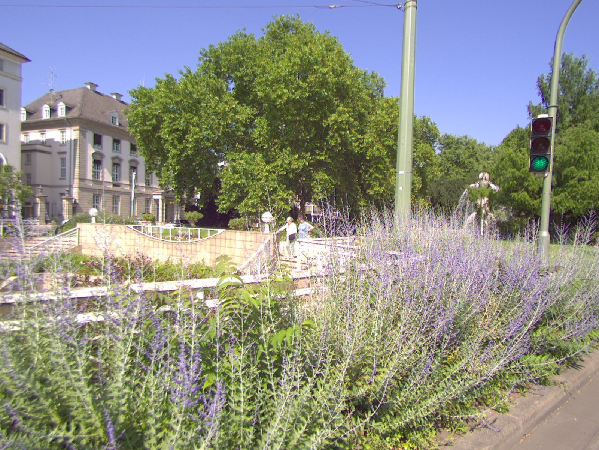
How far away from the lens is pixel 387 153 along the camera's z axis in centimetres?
3327

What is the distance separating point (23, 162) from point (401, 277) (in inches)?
2420

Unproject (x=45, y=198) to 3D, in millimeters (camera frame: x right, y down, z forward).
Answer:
(-35637, -3586, 50268)

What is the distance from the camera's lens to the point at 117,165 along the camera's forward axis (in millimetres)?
55106

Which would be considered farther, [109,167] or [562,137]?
[109,167]

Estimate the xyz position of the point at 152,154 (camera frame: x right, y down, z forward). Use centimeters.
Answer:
(-1520, -697, 3756)

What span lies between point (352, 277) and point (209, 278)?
9791 millimetres

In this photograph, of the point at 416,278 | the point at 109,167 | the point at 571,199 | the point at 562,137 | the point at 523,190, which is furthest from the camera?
the point at 109,167

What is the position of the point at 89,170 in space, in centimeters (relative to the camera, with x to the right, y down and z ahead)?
(-2938, -736, 5036)

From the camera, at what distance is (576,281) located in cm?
431

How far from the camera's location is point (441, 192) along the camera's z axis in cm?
6637

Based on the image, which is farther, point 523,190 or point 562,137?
point 523,190

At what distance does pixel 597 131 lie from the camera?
33149 millimetres

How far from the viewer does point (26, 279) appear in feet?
52.1

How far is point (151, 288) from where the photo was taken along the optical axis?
45.6 feet

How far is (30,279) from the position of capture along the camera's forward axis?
16024 millimetres

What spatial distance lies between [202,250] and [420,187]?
48.4 meters

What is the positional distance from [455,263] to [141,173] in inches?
2492

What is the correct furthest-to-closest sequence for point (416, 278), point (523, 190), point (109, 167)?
point (109, 167)
point (523, 190)
point (416, 278)

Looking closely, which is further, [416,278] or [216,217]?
[216,217]

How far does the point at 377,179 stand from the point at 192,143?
16107 mm

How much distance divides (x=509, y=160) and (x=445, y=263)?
117 ft

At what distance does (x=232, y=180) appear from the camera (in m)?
28.1
